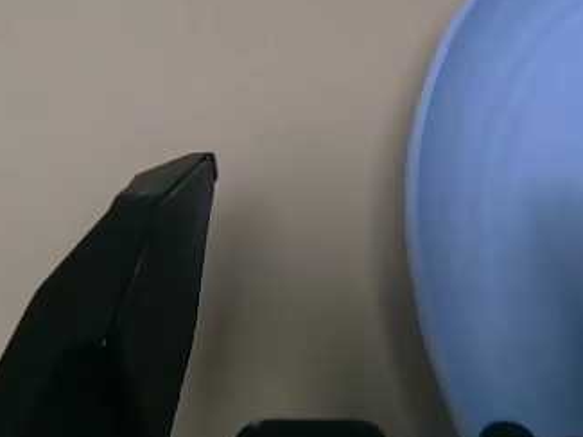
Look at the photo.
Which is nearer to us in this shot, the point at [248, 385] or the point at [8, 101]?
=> point at [248, 385]
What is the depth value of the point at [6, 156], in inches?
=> 7.2
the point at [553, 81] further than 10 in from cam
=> No
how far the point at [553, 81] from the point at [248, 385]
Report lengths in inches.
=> 4.0
